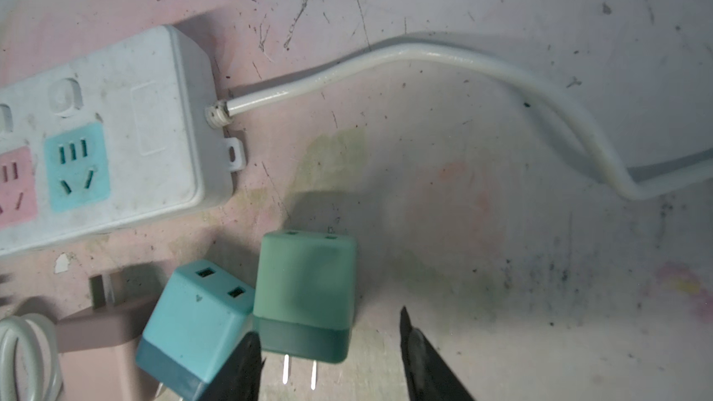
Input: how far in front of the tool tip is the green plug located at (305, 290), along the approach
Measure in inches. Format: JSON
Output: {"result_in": 0.8}
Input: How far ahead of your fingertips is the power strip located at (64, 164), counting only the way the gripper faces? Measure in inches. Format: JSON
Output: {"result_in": 2.4}
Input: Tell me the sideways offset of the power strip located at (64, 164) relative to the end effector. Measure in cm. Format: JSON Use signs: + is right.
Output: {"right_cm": -12.3}
